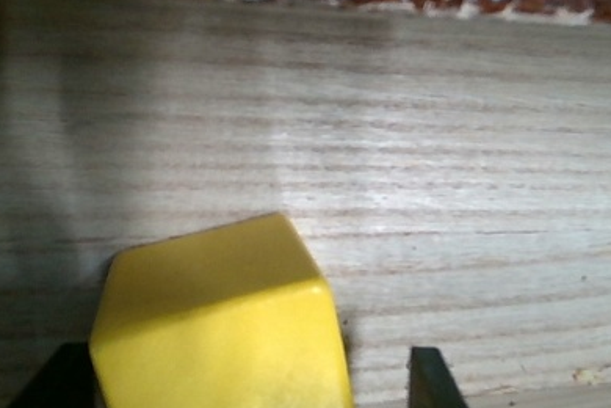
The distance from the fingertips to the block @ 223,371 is 1.7 inches.
